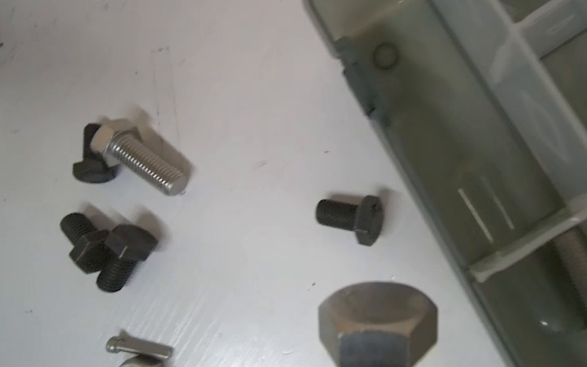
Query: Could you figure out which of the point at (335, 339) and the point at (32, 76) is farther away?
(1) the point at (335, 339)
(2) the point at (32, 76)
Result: (2)
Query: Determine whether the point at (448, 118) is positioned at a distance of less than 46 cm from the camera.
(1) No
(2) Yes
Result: (2)
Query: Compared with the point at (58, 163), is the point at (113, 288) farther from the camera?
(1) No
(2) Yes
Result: (1)
